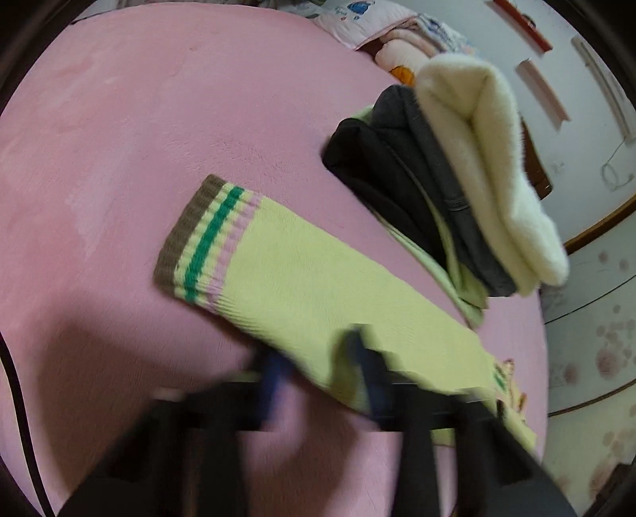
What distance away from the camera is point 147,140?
0.337ft

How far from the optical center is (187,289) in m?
0.088

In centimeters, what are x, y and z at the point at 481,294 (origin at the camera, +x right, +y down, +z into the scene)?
(17.9, 2.7, 22.0)

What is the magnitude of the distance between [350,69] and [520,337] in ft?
2.357

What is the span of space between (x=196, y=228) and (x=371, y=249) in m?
0.121

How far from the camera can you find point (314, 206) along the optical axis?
15.8 cm

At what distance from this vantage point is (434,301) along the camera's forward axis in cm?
20.1

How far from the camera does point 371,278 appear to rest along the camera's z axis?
153 millimetres

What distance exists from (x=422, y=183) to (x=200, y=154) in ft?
0.577

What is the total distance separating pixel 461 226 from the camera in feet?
0.642

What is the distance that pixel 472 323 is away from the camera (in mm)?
228

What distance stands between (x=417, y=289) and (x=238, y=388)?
0.166 meters

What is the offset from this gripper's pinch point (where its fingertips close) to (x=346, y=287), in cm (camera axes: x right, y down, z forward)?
(1.7, -2.5, 0.5)

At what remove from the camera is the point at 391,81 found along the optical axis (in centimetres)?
67.4

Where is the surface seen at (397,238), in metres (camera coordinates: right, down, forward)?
(0.071, -0.027, 0.203)

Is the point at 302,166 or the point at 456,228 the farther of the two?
the point at 456,228

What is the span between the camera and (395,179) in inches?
7.10

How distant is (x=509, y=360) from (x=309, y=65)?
57.9 centimetres

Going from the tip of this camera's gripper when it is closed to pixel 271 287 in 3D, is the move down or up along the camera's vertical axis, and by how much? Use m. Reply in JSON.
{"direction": "up", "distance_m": 0.027}

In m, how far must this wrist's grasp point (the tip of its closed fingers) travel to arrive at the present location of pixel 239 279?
0.054

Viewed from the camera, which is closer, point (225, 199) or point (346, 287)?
point (225, 199)

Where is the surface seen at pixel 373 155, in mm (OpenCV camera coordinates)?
(44, -88, 170)

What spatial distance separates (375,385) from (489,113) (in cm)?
19.1

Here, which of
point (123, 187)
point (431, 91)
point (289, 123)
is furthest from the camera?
point (289, 123)

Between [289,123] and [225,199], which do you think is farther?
[289,123]

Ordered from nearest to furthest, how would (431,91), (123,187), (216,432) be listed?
(216,432), (123,187), (431,91)

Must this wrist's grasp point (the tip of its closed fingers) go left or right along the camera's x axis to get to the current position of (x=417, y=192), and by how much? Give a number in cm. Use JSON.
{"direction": "right", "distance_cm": 8.6}
